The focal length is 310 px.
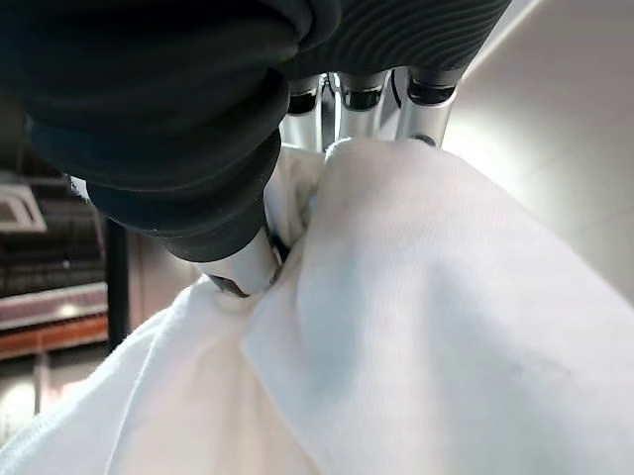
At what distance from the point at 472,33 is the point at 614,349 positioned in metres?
0.090

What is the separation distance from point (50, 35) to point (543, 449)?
120 millimetres

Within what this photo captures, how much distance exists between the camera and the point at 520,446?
0.248 ft

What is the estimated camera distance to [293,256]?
84mm

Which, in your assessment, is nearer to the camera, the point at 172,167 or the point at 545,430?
the point at 172,167

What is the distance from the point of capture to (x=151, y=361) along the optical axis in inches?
3.34

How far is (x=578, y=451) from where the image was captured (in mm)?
71

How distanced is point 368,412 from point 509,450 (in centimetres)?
3.7

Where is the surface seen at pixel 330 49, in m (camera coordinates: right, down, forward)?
(0.007, -0.050, 0.078)

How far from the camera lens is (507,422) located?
77 mm

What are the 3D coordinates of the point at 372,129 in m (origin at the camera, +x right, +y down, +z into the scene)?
(0.032, -0.056, 0.143)

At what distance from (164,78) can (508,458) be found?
0.106 metres

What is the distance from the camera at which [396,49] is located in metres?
0.083

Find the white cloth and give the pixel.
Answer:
[425,318]

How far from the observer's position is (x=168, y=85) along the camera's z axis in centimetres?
4.2

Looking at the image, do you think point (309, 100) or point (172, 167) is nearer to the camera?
point (172, 167)

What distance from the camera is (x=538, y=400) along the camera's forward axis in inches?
2.98

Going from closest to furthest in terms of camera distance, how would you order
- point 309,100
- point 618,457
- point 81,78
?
point 81,78 → point 618,457 → point 309,100
